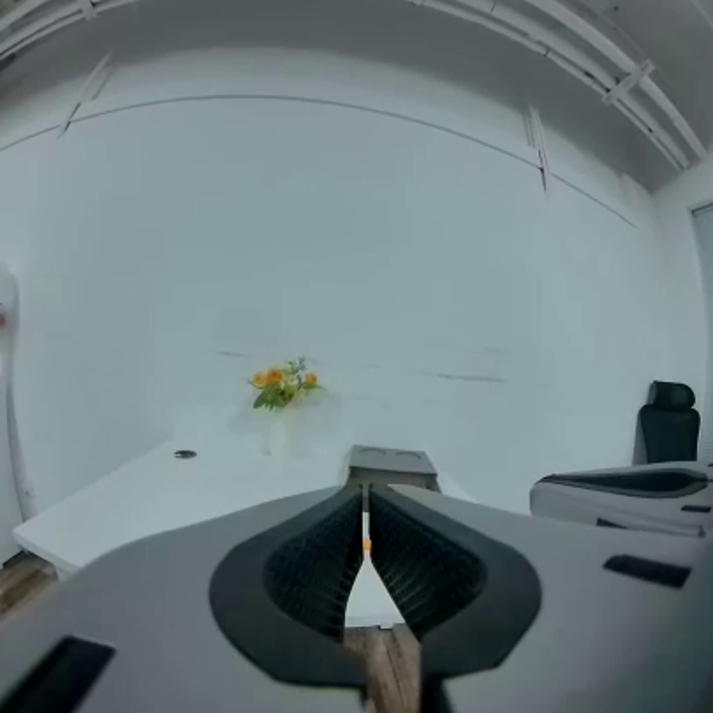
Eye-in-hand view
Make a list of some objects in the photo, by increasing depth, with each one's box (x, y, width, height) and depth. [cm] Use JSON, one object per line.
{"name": "orange flower bouquet", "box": [248, 357, 74, 53], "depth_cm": 66.4}
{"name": "white vase", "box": [266, 410, 26, 51], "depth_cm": 74.5}

